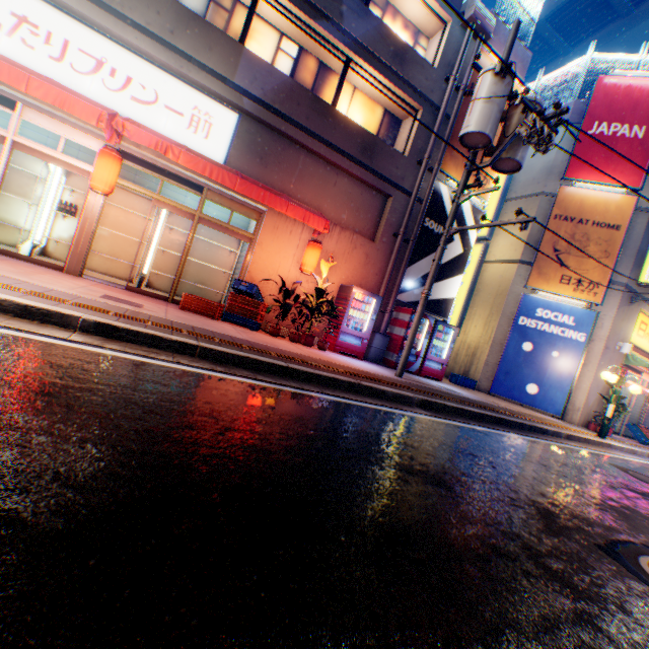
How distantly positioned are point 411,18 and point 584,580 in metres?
14.9

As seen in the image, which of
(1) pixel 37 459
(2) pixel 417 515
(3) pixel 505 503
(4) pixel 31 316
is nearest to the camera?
(1) pixel 37 459

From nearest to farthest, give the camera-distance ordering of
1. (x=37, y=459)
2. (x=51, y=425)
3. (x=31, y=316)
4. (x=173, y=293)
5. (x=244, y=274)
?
(x=37, y=459)
(x=51, y=425)
(x=31, y=316)
(x=173, y=293)
(x=244, y=274)

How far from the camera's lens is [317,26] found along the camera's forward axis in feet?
29.1

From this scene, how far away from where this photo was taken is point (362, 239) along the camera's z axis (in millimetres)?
10453

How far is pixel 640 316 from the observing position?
1372 cm

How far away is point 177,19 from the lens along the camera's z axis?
752 centimetres

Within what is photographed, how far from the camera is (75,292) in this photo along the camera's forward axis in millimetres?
5379

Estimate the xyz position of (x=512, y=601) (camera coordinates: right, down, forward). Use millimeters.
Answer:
(989, 1458, 1706)

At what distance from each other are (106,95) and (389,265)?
8472mm

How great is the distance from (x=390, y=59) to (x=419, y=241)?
5532 millimetres

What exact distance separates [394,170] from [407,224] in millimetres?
1774

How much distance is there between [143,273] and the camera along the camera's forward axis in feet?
31.6

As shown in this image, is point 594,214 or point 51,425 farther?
point 594,214

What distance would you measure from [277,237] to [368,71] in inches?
230

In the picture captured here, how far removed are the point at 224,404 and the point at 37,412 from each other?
1438 mm

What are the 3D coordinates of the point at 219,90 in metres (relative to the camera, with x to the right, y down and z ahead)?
(-2.62, -5.84, 8.10)

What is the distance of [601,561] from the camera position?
250cm

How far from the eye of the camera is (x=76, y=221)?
880 centimetres

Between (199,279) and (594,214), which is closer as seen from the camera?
(199,279)

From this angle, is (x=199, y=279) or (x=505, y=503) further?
(x=199, y=279)

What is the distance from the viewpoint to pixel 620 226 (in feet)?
41.2

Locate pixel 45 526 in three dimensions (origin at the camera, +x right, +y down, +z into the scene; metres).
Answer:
(-1.08, 0.78, 1.25)
